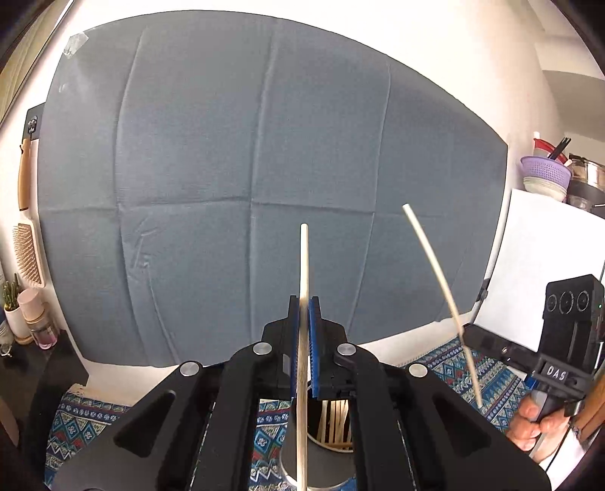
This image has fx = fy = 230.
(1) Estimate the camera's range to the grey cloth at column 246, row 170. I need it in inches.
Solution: 11.6 in
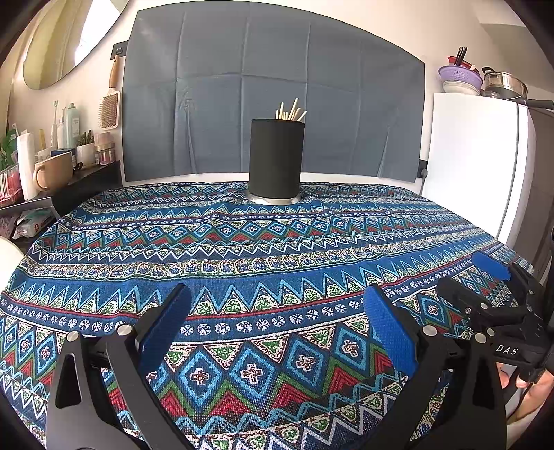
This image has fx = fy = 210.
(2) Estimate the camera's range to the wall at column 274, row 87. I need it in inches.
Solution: 21.6 in
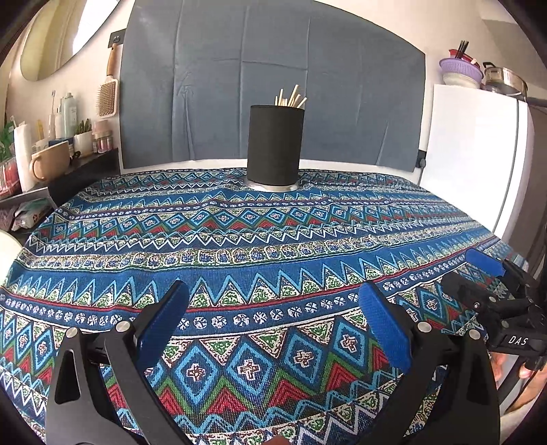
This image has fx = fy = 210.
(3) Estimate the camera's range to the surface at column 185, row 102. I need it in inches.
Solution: 19.8 in
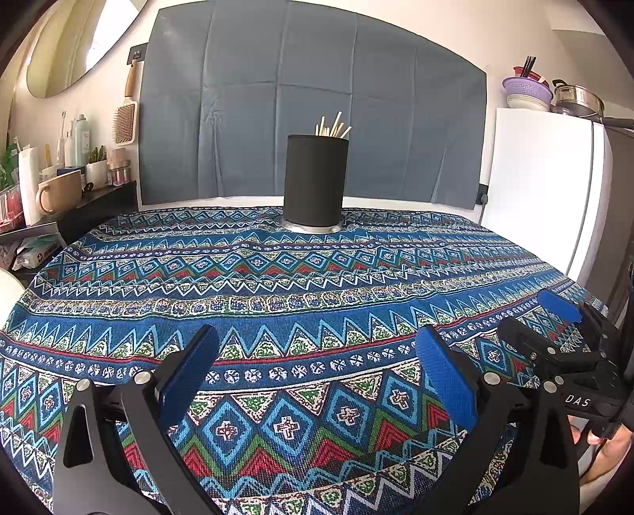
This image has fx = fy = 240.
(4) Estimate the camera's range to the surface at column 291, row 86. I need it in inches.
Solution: 20.4 in
